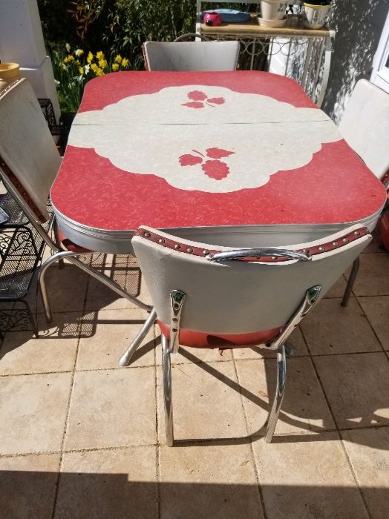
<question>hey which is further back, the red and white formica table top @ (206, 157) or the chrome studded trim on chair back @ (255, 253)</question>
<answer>The red and white formica table top is more distant.</answer>
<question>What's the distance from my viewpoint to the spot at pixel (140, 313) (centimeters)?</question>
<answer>188 centimeters, roughly.</answer>
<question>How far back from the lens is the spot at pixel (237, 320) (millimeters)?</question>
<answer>Estimated at 1220 millimeters.</answer>
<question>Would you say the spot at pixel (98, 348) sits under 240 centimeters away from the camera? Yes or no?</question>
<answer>yes</answer>
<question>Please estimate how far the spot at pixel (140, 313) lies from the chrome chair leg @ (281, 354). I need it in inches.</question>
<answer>I get 24 inches.</answer>
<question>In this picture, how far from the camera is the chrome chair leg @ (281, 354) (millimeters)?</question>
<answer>Roughly 1423 millimeters from the viewpoint.</answer>
